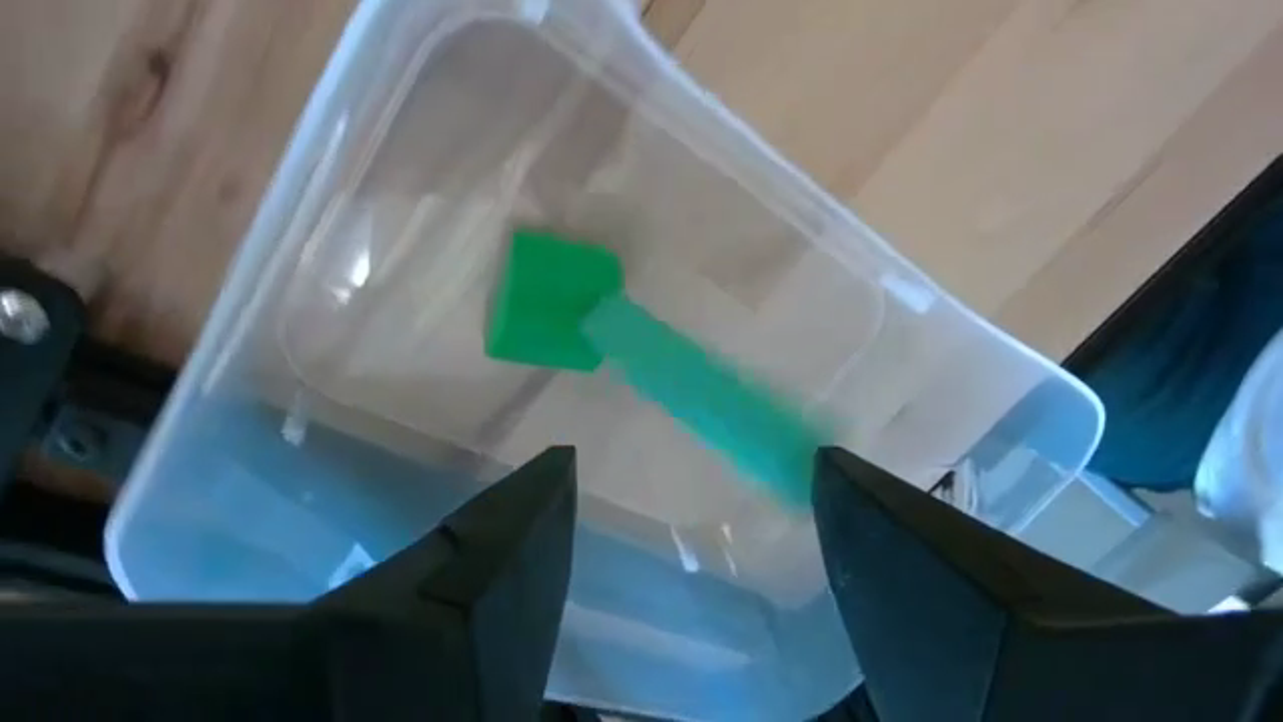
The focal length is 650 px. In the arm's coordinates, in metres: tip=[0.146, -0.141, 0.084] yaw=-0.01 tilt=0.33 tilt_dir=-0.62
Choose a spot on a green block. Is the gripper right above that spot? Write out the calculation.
Green block: pixel (564, 273)
Going straight down, the gripper lands at: (597, 281)
Error right in the image ~ -0.010 m
Error up in the image ~ 0.004 m
Image right, in the arm's axes = (cos(yaw), sin(yaw)) = (cos(-0.01), sin(-0.01)) = (1.000, -0.010)
Image up, in the arm's axes = (-sin(yaw), cos(yaw)) = (0.010, 1.000)
Move = error right * image right + error up * image up = -0.010 * (1.000, -0.010) + 0.004 * (0.010, 1.000) = (-0.010, 0.004) m
Goal = tip + move = (0.146, -0.141) + (-0.010, 0.004) = (0.136, -0.137) m
Distance to move = sqrt((-0.010)**2 + 0.004**2) = 0.011 m
Lined up (within 0.02 m)? 0.011 < 0.02, so yes
